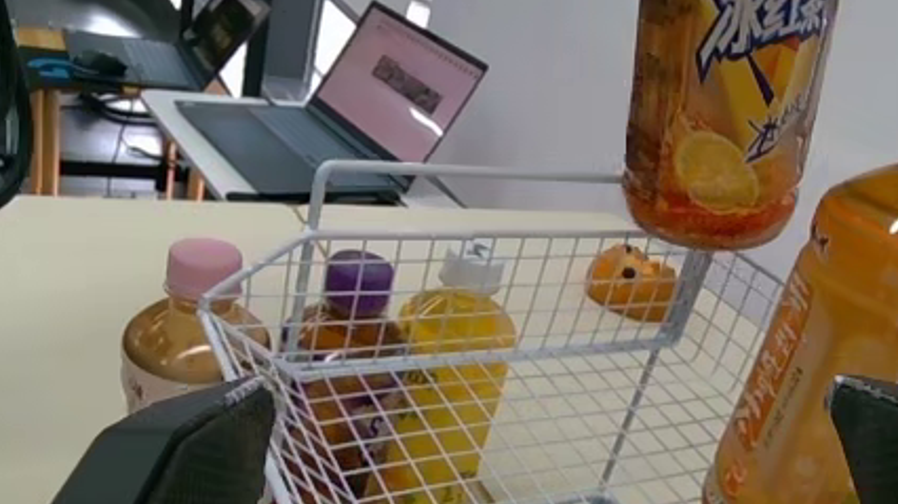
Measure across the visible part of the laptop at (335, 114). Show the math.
Real size ≈ 34.8 cm
Opposite edges: (234, 167), (459, 50)
Apparent size = √((459 − 234)² + (167 − 50)²) = 254 px
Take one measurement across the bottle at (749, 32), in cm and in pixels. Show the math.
Real size ≈ 5.3 cm
Opposite edges: (640, 21), (828, 40)
Apparent size = √((828 − 640)² + (40 − 21)²) = 189 px
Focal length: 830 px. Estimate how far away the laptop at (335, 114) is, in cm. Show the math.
Depth = focal length × real size ÷ apparent size = 830 × 34.8 ÷ 254 = 113.7 cm
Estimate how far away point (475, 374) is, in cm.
39.1
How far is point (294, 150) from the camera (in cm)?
116.9
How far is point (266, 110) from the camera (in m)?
1.28
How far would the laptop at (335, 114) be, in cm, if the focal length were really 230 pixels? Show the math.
Depth = focal length × real size ÷ apparent size = 230 × 34.8 ÷ 254 = 31.5 cm
